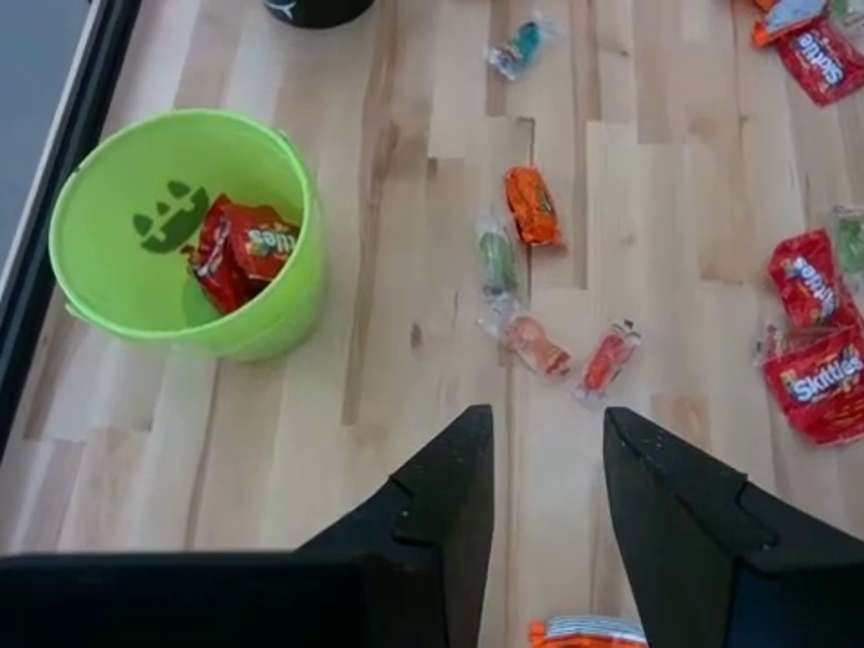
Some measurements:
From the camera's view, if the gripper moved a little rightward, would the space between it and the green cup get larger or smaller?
larger
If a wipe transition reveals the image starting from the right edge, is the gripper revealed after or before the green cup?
before
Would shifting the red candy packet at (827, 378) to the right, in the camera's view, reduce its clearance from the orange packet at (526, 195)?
no
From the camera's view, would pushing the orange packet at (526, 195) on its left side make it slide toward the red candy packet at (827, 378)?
yes
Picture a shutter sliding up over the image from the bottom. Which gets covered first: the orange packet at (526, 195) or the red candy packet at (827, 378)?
the red candy packet
